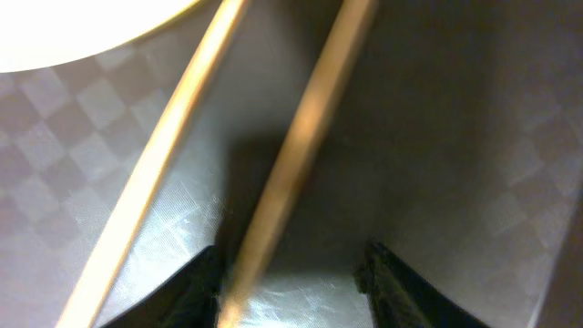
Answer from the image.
Work out how far point <306, 14> is from point <159, 247>. Use centimetres. Roughly is fine. Return JSON. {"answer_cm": 9}
What is the distance between the camera and point <550, 233> (centimetres)? Roughly is fine. Return JSON. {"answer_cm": 10}
Quick one: depth of point <159, 247> (centimetres)? Roughly is fine. Return JSON. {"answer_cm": 10}
